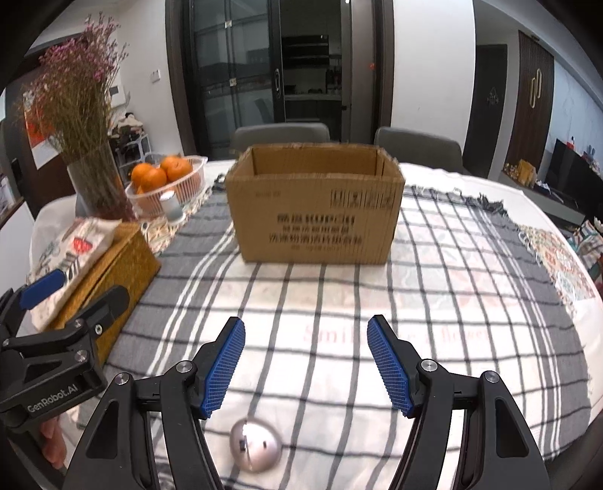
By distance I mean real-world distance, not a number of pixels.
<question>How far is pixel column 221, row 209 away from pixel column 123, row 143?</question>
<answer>158.2 cm</answer>
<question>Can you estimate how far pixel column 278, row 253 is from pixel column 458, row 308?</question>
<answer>29.0 cm</answer>
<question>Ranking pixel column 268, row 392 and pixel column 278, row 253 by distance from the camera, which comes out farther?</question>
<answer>pixel column 278, row 253</answer>
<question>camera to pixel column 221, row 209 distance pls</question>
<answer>50.5 cm</answer>
